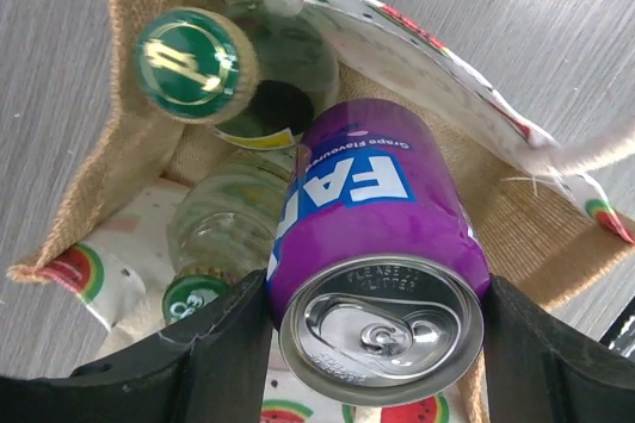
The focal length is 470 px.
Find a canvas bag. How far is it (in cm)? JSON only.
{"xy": [553, 238], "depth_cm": 21.2}
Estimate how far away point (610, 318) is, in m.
0.363
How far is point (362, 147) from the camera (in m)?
0.149
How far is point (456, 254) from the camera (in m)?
0.119
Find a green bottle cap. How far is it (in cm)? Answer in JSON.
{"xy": [195, 60], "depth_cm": 10.9}
